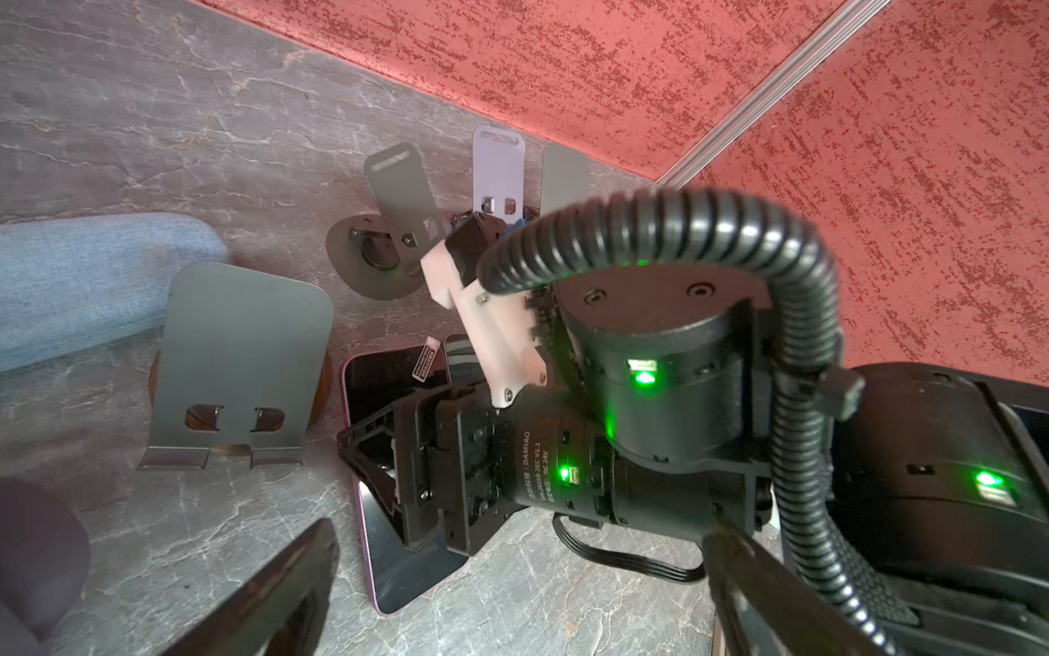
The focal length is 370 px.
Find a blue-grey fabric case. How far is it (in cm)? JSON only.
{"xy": [85, 285], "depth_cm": 19.2}
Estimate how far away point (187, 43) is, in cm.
31.9
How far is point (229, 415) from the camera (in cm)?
19.3
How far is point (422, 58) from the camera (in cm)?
46.7
